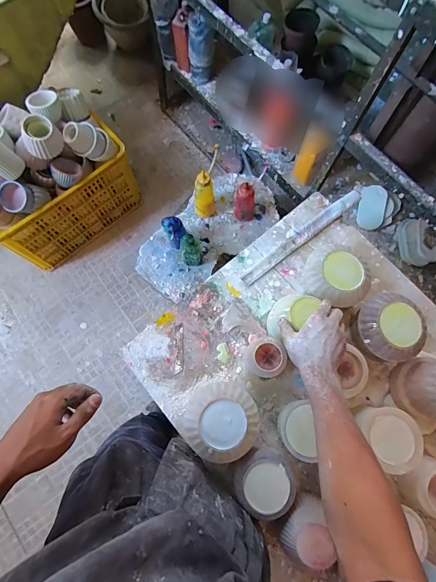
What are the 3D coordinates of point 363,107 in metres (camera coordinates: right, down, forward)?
(0.375, -0.473, 0.809)

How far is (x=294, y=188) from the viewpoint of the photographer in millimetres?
1237

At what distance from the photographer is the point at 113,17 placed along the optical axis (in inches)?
71.48

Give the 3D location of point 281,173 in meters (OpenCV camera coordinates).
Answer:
(0.252, -0.468, 1.249)

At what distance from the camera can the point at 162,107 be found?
65.64 inches

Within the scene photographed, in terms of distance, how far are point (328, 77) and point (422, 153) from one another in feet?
1.919

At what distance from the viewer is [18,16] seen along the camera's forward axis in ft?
3.384

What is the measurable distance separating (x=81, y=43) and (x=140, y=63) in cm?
33.2

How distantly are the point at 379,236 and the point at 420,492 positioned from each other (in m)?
0.869

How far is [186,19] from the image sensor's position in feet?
3.903

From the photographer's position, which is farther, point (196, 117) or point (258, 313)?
point (196, 117)

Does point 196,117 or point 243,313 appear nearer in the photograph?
point 243,313

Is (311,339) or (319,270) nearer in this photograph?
(311,339)

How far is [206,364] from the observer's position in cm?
65.3

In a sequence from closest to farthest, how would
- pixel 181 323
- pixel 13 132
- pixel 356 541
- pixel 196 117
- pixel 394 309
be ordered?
pixel 356 541, pixel 394 309, pixel 181 323, pixel 13 132, pixel 196 117

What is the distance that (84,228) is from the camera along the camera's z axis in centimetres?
140.6

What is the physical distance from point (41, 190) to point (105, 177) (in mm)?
237

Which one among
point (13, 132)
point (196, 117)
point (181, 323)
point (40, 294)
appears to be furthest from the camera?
point (196, 117)

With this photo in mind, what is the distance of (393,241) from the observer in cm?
116.2

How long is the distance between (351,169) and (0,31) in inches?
51.96

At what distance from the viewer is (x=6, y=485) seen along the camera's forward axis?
0.341 m

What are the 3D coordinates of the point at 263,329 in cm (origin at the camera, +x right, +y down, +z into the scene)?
(9.7, 8.3, 67.3)

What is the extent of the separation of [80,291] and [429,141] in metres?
1.562
